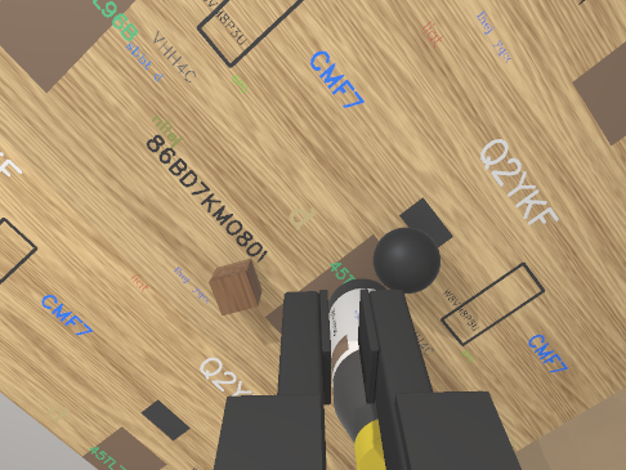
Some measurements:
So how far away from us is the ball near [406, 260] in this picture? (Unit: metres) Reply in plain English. The z-distance from the camera to the ball near [406, 260] is 0.250 m.
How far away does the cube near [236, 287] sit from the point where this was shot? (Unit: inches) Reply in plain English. The distance from the camera to the cube near [236, 287] is 10.7 in.
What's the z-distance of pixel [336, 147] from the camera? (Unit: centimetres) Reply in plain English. Along the camera's viewing axis, pixel [336, 147] is 26.8 cm out.
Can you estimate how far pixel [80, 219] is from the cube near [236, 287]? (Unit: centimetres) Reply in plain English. A straight line from the cube near [236, 287] to pixel [80, 219] would be 10.9 cm long.
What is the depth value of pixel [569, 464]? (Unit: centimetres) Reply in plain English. From where the picture was taken, pixel [569, 464] is about 63.3 cm away.
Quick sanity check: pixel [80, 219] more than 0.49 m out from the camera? nope
